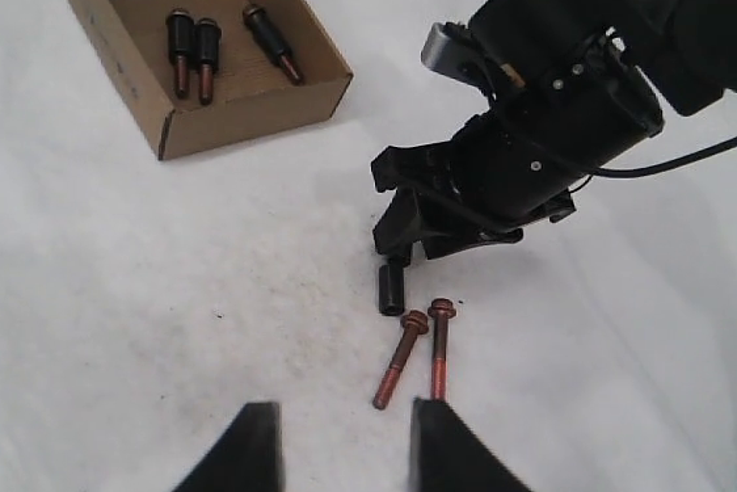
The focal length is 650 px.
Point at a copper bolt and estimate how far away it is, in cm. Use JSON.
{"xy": [413, 323], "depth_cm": 44.4}
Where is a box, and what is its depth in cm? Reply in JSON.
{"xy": [256, 106], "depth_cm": 44.8}
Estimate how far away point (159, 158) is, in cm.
44.0
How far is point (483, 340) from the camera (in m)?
0.47
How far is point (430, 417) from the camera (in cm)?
10.7
